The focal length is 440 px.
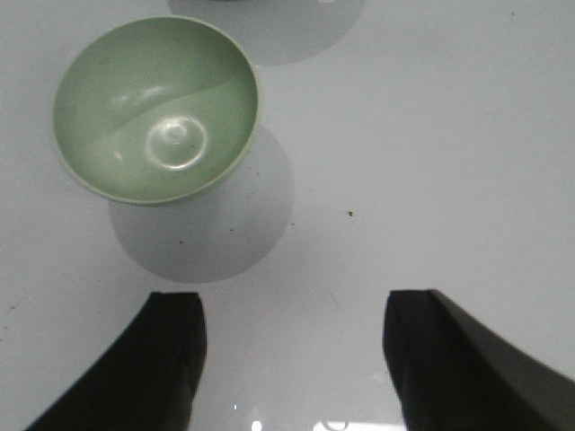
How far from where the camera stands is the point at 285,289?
311mm

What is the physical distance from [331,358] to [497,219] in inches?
6.27

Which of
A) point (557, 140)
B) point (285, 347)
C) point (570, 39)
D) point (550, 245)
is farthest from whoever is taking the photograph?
point (570, 39)

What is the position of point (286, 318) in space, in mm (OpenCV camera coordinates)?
(1, 78, 305)

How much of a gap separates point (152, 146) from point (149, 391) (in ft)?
0.943

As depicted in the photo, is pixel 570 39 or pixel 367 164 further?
pixel 570 39

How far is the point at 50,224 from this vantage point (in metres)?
0.322

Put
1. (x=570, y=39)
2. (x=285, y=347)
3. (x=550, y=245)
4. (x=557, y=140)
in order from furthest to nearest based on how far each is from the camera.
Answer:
1. (x=570, y=39)
2. (x=557, y=140)
3. (x=550, y=245)
4. (x=285, y=347)

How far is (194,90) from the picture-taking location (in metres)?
0.358

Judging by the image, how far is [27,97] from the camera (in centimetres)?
35.5

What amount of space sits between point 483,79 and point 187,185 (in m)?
0.255

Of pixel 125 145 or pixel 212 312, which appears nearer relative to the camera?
pixel 212 312

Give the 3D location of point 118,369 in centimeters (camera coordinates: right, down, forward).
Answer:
(-3.1, 3.1, 8.3)

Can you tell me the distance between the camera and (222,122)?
1.152ft

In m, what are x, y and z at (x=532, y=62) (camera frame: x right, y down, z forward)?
(0.207, -0.119, 0.372)

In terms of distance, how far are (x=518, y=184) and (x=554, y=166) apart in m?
0.034

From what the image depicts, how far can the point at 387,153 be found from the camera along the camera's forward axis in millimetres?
344

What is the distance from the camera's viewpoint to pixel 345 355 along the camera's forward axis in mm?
299

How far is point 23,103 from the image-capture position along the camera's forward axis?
0.353m

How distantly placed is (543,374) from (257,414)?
0.245 meters

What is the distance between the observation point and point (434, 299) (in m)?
0.101

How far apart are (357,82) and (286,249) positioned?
152 mm

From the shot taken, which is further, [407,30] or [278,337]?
[407,30]
